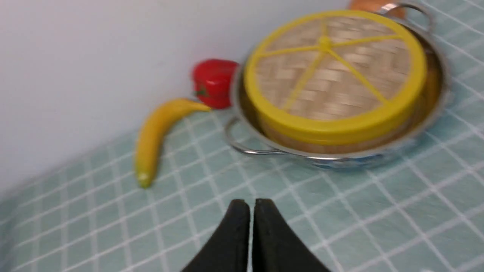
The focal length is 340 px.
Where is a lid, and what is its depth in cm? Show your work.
Position in the image: (335, 68)
Endpoints: (247, 88), (425, 66)
Size in pixels = sqrt((425 - 247)^2 + (88 - 66)^2) = 179 px
Actual size: about 20.4 cm
Distance from the camera = focal length * actual size / size in pixels = 340 * 20.4 / 179 = 38.7 cm
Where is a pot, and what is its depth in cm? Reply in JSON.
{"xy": [368, 158], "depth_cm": 37.6}
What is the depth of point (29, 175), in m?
0.592
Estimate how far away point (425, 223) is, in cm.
35.6
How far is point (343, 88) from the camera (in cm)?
37.7
